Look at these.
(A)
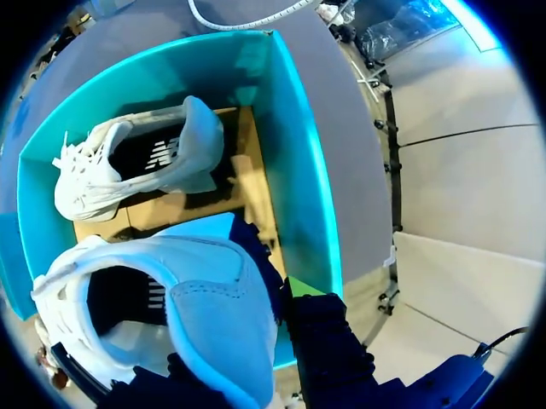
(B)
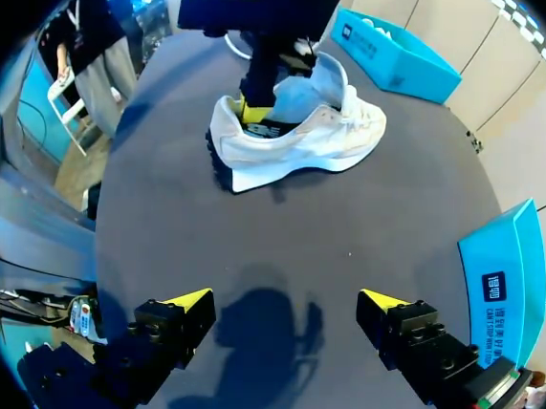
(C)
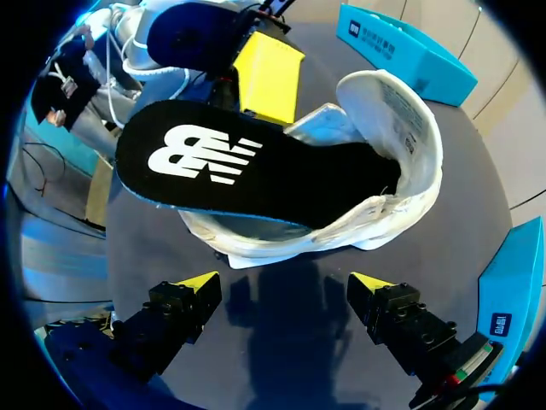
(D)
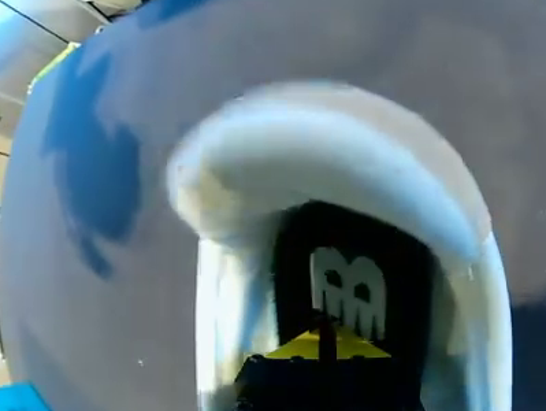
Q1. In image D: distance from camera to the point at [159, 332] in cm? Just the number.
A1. 19.0

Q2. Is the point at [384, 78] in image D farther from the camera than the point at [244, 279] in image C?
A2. No

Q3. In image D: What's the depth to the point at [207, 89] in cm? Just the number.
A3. 20.8

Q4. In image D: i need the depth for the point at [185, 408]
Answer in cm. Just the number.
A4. 17.2

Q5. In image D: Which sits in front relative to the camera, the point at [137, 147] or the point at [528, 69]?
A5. point at [528, 69]

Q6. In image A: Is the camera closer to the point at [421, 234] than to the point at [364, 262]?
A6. No

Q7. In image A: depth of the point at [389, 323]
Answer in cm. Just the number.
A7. 121.3

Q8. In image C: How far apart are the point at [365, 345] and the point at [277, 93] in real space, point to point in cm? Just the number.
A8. 25.6

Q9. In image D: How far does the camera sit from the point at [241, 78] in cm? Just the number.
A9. 19.6

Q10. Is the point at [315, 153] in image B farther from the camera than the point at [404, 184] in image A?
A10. No

